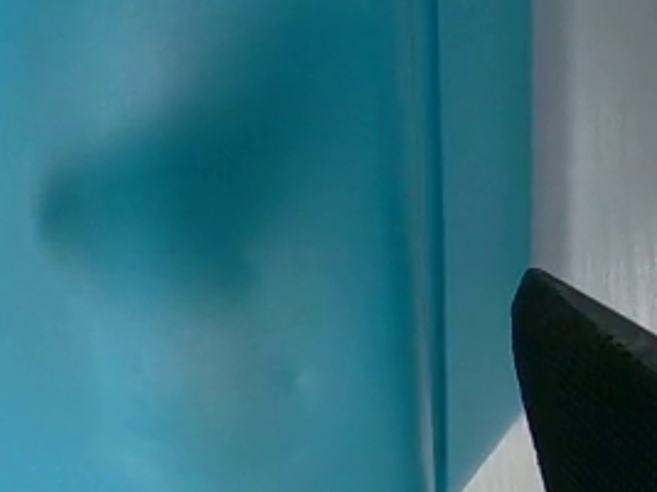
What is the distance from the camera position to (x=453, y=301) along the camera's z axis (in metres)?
0.177

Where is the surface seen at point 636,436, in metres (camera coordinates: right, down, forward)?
(0.034, 0.021, 0.111)

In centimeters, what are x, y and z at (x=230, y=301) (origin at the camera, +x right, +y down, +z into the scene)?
(-1.6, 0.9, 16.0)

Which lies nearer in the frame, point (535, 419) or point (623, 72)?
point (535, 419)

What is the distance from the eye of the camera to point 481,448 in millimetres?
200

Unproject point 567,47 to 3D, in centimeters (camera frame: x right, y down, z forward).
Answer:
(5.1, -4.2, 20.8)

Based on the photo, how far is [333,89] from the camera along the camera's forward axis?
0.145m

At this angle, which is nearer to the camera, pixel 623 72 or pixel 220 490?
pixel 220 490

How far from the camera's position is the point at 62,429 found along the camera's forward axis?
0.579 feet

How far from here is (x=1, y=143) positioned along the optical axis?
16.1cm

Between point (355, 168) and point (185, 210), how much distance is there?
2.9cm

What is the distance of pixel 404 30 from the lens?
0.476 ft

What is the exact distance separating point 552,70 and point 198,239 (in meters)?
0.095

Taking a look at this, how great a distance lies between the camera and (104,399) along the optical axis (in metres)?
0.172

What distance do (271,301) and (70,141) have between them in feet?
0.141

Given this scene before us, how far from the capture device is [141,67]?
0.494ft

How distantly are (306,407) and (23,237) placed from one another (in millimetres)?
57

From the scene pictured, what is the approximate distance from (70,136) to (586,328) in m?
0.087

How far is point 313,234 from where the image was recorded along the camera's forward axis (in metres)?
0.153

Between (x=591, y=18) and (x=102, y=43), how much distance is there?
0.351ft

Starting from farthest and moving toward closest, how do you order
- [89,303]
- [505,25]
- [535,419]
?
[505,25] > [89,303] > [535,419]

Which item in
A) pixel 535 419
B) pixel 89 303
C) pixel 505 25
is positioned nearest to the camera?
pixel 535 419

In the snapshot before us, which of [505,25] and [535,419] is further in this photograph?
[505,25]
